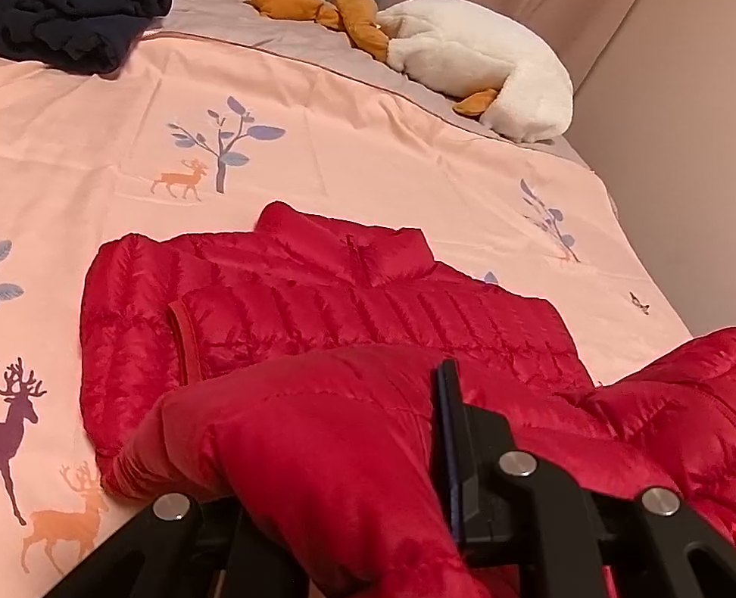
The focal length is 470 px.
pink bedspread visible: yes
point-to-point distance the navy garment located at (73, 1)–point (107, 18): 58 mm
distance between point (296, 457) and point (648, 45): 1730 mm
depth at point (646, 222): 1226 mm
